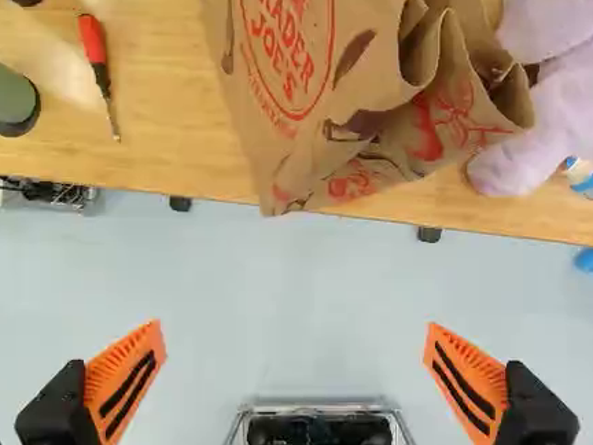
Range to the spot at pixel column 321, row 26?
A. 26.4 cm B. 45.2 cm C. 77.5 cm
A
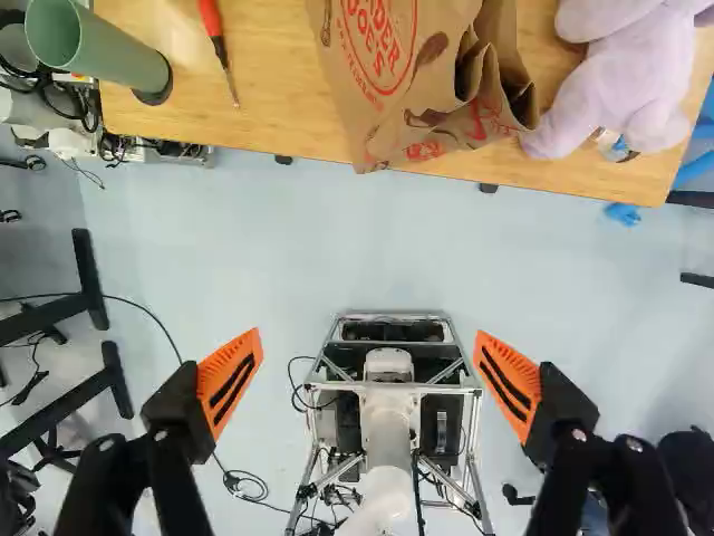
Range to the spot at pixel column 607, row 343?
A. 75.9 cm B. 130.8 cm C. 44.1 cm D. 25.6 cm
B
